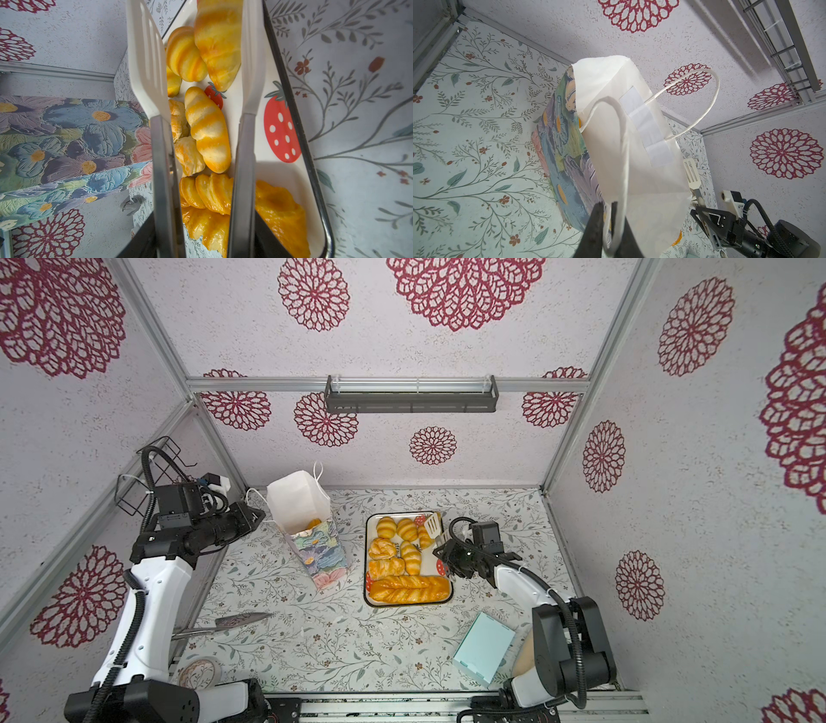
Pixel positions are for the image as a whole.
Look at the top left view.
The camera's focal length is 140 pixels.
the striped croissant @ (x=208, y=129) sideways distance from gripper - 0.6 centimeters to the right
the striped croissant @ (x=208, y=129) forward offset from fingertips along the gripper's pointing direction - 11.0 centimeters
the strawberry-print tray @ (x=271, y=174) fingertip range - 10.8 centimeters
